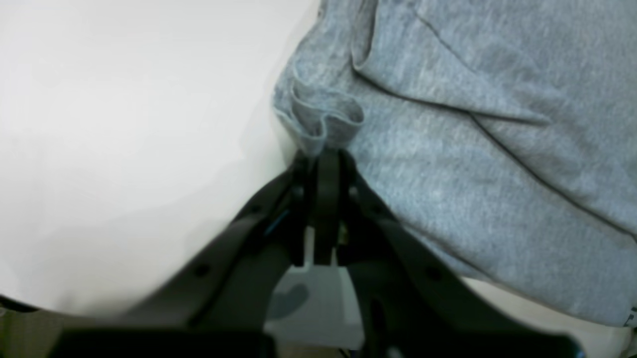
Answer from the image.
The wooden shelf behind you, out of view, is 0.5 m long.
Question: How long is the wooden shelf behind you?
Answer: The wooden shelf is 0.5 m long.

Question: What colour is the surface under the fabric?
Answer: White

Question: Where along the depth axis is pixel (415, 190), counting from the camera, in inches? Answer in a sentence.
Answer: It's roughly 6.8 in from the lens.

Question: Work out how far pixel (579, 162) is from pixel (605, 138). Use inches. Tell me briefly.
Answer: About 1.6 in, straight-line.

Question: Using depth, how far is pixel (29, 222) from the grey cloth at (473, 149), in inches? Tell me briefly.
Answer: ~9.5 in

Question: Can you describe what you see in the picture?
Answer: My dark gripper is at a bunched-up part of a grey-blue cloth that lies on a smooth white surface.

